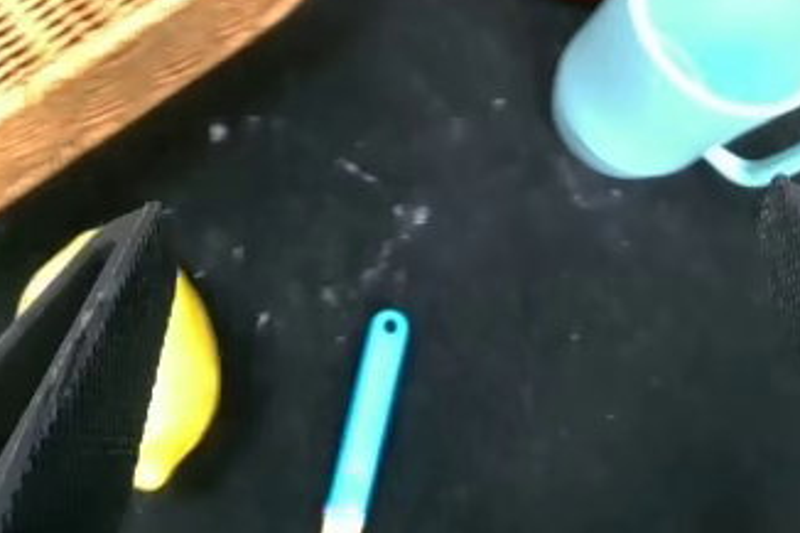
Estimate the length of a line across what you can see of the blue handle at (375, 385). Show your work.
Real size ~ 7.8 cm
Endpoints: (344, 517), (394, 311)
Size in the image = sqrt((394 - 344)**2 + (517 - 311)**2) = 212 px
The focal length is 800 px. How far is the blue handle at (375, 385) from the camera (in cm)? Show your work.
Depth = focal length * real size / size in the image = 800 * 7.8 / 212 = 29.4 cm
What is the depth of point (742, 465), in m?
0.342
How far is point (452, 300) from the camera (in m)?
0.333
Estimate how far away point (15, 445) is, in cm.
8.0
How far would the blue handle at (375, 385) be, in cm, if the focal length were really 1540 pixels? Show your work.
Depth = focal length * real size / size in the image = 1540 * 7.8 / 212 = 56.7 cm
